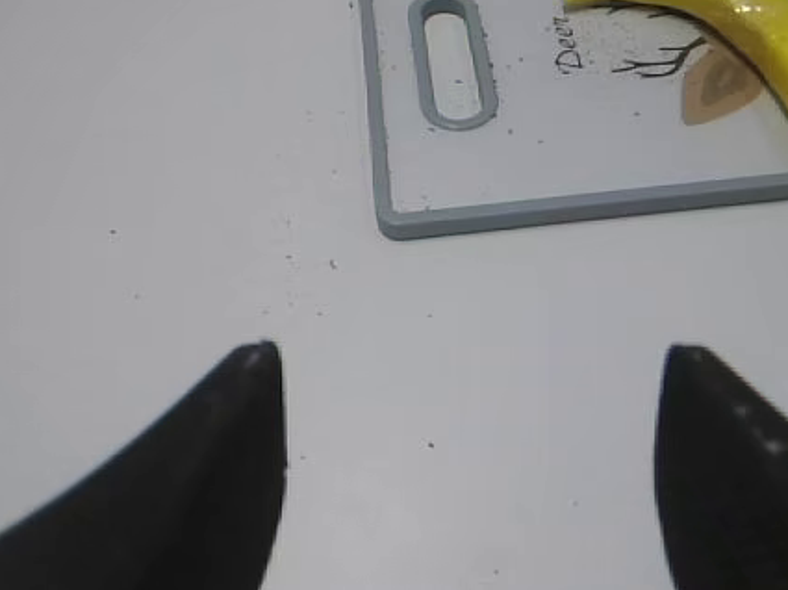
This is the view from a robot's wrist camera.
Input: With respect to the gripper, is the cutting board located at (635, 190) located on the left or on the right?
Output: right
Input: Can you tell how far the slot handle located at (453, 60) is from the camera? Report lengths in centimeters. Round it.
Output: 50 cm
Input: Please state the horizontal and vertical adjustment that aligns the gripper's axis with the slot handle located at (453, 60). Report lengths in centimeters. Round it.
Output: 1 cm to the left / 4 cm down
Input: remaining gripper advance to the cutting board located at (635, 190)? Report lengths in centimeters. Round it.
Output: 30 cm
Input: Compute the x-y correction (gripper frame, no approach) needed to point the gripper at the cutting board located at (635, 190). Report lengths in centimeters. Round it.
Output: 8 cm to the right / 9 cm down
